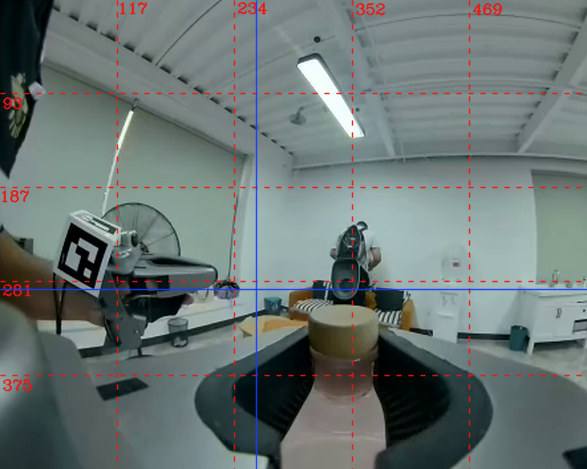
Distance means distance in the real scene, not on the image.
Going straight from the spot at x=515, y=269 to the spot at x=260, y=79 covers 3.94 meters.
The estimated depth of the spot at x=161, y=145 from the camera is 2.28 meters.
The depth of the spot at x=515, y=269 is 1.66 meters.
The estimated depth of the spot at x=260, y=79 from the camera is 1.89 meters.
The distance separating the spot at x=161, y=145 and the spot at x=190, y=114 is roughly 0.51 meters.
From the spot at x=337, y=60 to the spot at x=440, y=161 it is 2.10 meters.
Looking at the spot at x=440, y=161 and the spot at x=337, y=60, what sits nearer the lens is the spot at x=337, y=60.
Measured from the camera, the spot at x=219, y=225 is 3.06 meters away.
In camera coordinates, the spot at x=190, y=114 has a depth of 2.24 meters.
